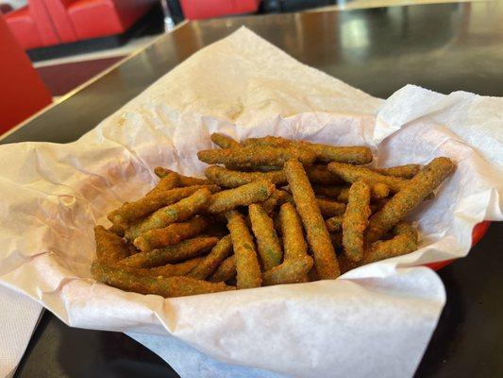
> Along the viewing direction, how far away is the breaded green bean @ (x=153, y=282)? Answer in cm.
About 42.5 centimeters.
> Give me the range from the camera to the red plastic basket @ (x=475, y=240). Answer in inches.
About 16.1 inches.
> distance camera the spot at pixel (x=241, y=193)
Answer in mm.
About 473 millimeters.
